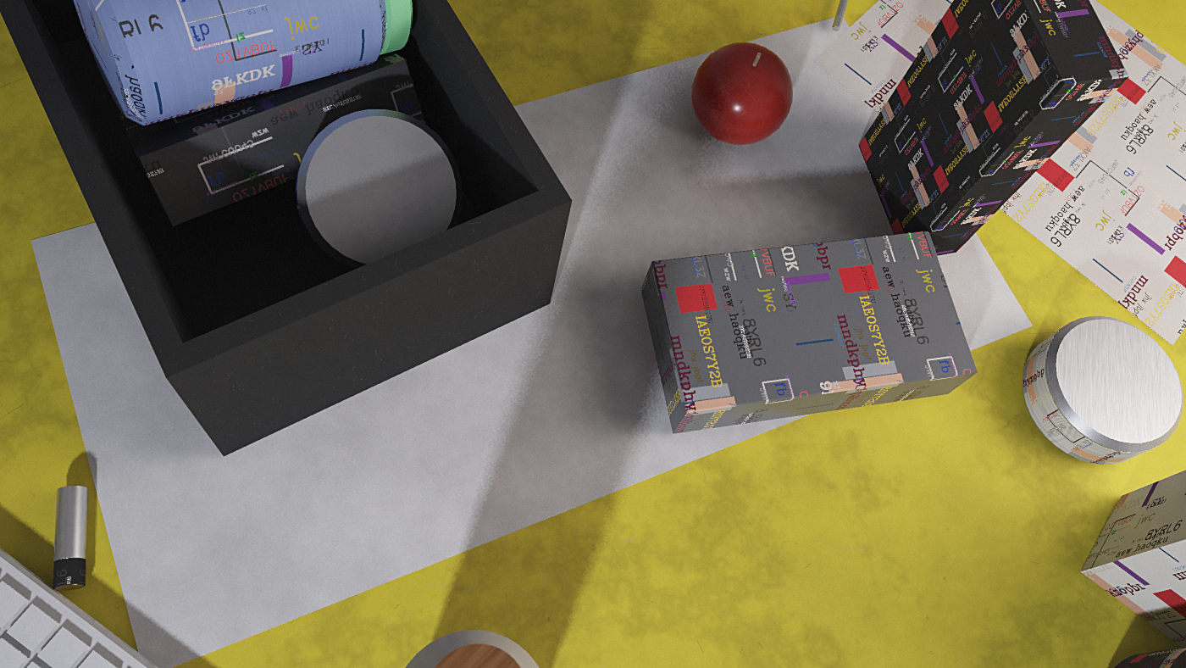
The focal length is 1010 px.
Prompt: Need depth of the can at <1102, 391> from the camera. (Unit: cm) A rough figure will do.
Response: Around 58 centimetres.

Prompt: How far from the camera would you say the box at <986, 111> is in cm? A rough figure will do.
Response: 53 centimetres from the camera.

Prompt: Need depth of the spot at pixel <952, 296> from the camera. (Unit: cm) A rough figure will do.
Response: The camera is 64 centimetres from the spot at pixel <952, 296>.

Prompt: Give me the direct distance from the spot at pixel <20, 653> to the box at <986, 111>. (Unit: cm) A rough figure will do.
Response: My estimate is 55 centimetres.

